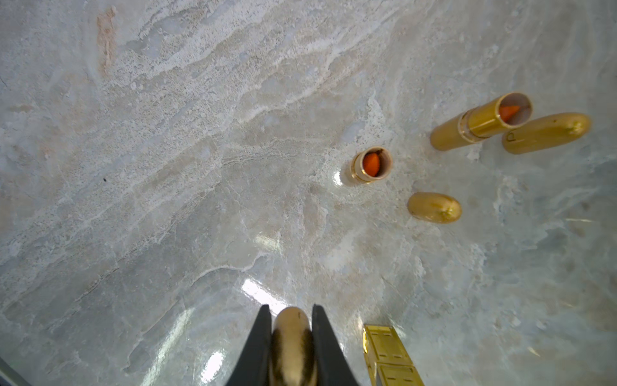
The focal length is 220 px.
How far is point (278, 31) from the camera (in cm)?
17.4
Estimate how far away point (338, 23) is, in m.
0.168
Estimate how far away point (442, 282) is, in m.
0.163
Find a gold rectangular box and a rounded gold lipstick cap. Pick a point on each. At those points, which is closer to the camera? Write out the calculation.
Gold rectangular box: pixel (388, 351), depth ≈ 14.2 cm
Rounded gold lipstick cap: pixel (290, 330), depth ≈ 7.5 cm
Depths: 7.5 < 14.2
Closer to the camera: rounded gold lipstick cap
